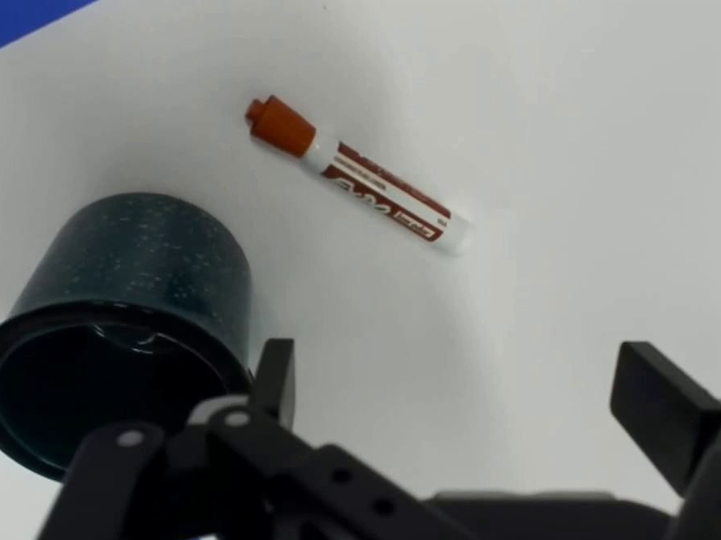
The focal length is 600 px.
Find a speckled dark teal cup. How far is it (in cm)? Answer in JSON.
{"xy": [116, 347], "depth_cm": 28.3}
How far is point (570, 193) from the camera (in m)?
0.290
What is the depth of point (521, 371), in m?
0.358
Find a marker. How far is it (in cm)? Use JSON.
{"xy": [282, 128], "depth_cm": 25.3}
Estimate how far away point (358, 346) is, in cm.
33.7
